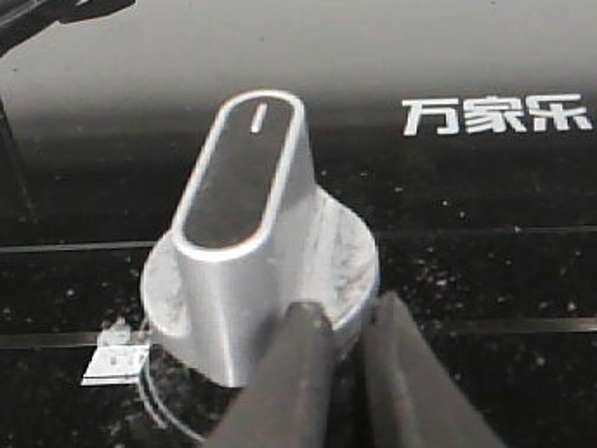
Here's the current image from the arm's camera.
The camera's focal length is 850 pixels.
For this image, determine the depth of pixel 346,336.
15.0 cm
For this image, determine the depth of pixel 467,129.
21.6 cm
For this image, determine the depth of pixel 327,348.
10.0 cm
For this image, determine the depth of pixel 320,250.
15.9 cm
